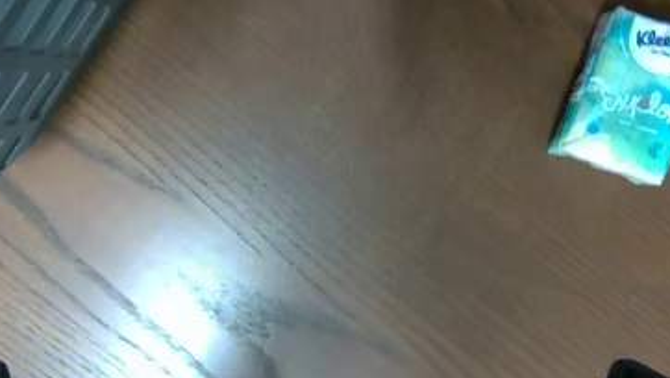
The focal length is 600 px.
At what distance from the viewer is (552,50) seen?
31.9 cm

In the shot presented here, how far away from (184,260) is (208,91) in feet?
0.309

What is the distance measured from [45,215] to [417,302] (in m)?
0.214

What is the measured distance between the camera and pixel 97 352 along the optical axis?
339 millimetres

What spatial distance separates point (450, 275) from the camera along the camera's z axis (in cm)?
33.2

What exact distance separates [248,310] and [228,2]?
0.552 ft

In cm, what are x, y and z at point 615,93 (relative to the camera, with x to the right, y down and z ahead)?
(13.3, -4.5, 29.3)

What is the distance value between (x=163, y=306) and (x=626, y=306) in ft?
0.834

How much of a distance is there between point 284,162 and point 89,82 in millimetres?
116

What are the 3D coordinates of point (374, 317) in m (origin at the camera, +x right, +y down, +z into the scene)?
(0.021, 0.071, 0.335)

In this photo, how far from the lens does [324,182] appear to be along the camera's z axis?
1.072 feet

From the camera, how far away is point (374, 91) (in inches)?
12.66

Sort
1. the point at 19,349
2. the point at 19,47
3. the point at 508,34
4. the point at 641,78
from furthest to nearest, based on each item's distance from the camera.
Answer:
the point at 19,349 → the point at 508,34 → the point at 641,78 → the point at 19,47

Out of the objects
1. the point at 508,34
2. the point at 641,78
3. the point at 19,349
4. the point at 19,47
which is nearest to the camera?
the point at 19,47

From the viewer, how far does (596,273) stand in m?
0.331

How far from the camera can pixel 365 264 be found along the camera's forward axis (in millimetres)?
332

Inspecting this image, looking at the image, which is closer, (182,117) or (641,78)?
(641,78)

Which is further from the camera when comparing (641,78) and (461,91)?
(461,91)

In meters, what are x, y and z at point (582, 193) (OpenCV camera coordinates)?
(0.131, 0.002, 0.326)

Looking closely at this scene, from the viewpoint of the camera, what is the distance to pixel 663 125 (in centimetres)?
28.9

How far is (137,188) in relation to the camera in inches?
12.92

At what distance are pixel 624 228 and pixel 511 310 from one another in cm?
7.4

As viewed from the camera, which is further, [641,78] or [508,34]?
[508,34]
